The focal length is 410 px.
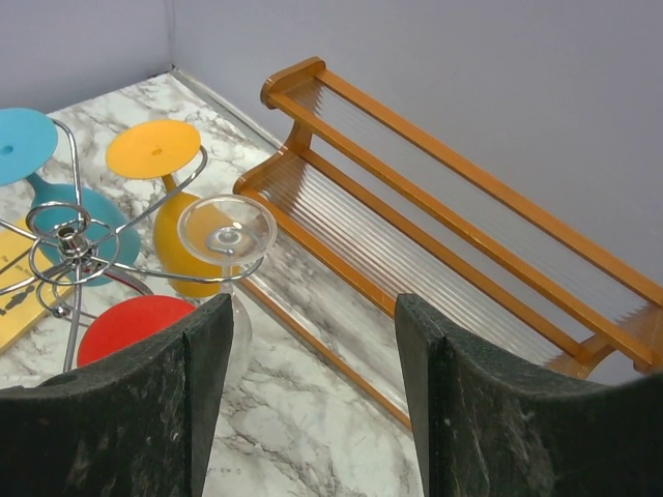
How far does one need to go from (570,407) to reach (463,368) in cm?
3.5

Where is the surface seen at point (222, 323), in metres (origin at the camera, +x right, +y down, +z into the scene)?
(-0.036, 0.024, 0.132)

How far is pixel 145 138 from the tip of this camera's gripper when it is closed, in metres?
0.266

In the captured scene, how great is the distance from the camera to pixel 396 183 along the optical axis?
1.399 ft

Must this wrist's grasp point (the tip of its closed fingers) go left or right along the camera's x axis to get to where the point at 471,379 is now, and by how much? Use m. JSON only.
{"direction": "right", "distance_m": 0.032}

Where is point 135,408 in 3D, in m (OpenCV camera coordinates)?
(-0.036, 0.028, 0.072)

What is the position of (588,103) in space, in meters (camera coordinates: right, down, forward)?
(0.292, -0.168, 0.460)

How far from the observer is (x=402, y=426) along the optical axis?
573 mm

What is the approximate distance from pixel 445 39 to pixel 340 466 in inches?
22.54

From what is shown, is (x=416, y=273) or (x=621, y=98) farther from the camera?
(x=416, y=273)

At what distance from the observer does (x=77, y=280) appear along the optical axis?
0.268 meters

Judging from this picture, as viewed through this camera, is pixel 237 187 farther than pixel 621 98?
Yes

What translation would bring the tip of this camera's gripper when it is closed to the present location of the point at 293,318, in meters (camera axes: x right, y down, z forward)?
(-0.055, 0.087, 0.484)

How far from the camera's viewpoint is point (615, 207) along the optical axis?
19.69 inches

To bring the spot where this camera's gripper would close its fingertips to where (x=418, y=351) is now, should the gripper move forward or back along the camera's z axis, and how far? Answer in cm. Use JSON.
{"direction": "back", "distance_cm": 3.5}

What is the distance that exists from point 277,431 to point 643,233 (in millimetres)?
526

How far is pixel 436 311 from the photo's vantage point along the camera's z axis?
12.2 centimetres

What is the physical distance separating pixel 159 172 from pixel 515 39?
0.427m

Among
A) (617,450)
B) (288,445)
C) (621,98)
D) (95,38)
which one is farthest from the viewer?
(95,38)

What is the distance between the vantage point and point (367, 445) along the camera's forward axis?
1.801 feet

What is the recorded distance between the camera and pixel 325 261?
519 mm

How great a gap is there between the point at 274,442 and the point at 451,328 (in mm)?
494

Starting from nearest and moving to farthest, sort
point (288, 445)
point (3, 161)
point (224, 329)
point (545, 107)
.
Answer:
point (224, 329), point (3, 161), point (545, 107), point (288, 445)

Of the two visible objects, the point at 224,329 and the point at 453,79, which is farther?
the point at 453,79

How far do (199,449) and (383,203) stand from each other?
511 millimetres

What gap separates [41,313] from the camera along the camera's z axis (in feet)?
1.806

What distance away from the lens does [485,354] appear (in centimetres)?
8.8
